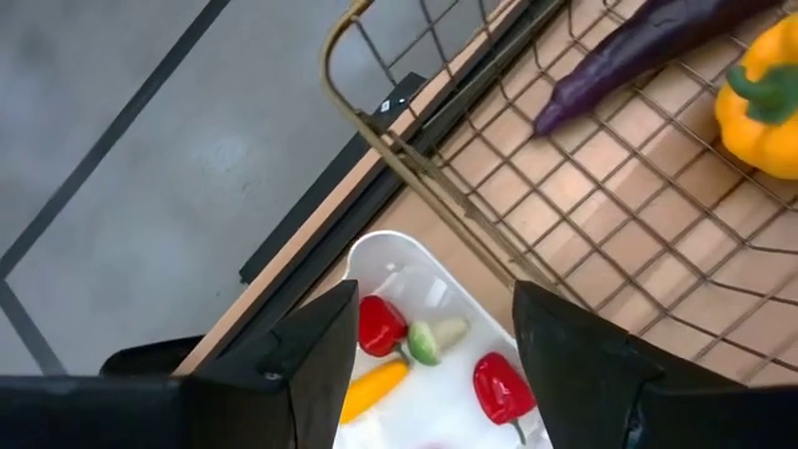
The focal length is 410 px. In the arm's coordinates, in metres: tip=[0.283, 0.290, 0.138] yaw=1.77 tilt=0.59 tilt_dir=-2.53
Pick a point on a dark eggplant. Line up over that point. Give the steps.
Dark eggplant: pixel (671, 25)
Spot straight below the gripper: (482, 301)
Gap right in the picture ≈ 0.107 m
Gap up in the picture ≈ 0.143 m
Picture right, in the arm's axes = (cos(yaw), sin(yaw)) = (cos(1.77), sin(1.77)) = (-0.198, 0.980)
Picture up, in the arm's axes = (-sin(yaw), cos(yaw)) = (-0.980, -0.198)
Move = gap right × picture right + gap up × picture up = 0.107 × (-0.198, 0.980) + 0.143 × (-0.980, -0.198) = (-0.161, 0.077) m
New position = tip + move = (0.283, 0.290) + (-0.161, 0.077) = (0.122, 0.367) m
Distance to move = √((-0.161)² + 0.077²) = 0.178 m
Lined up before the move (within 0.02 m)? 0.178 ≥ 0.02, so no
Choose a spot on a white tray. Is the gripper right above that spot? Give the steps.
White tray: pixel (428, 417)
Spot straight below the gripper: (482, 301)
Gap right in the picture ≈ -0.035 m
Gap up in the picture ≈ -0.071 m
Picture right, in the arm's axes = (cos(yaw), sin(yaw)) = (cos(1.77), sin(1.77)) = (-0.198, 0.980)
Picture up, in the arm's axes = (-sin(yaw), cos(yaw)) = (-0.980, -0.198)
Move = gap right × picture right + gap up × picture up = -0.035 × (-0.198, 0.980) + (-0.071) × (-0.980, -0.198) = (0.077, -0.020) m
New position = tip + move = (0.283, 0.290) + (0.077, -0.020) = (0.360, 0.270) m
Distance to move = √(0.077² + (-0.020)²) = 0.080 m
Lined up (within 0.02 m)? 0.080 ≥ 0.02, so no
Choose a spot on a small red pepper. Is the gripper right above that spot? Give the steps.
Small red pepper: pixel (383, 324)
Spot straight below the gripper: (482, 301)
Gap right in the picture ≈ -0.057 m
Gap up in the picture ≈ -0.014 m
Picture right, in the arm's axes = (cos(yaw), sin(yaw)) = (cos(1.77), sin(1.77)) = (-0.198, 0.980)
Picture up, in the arm's axes = (-sin(yaw), cos(yaw)) = (-0.980, -0.198)
Move = gap right × picture right + gap up × picture up = -0.057 × (-0.198, 0.980) + (-0.014) × (-0.980, -0.198) = (0.025, -0.053) m
New position = tip + move = (0.283, 0.290) + (0.025, -0.053) = (0.308, 0.237) m
Distance to move = √(0.025² + (-0.053)²) = 0.059 m
Lined up (within 0.02 m)? 0.059 ≥ 0.02, so no
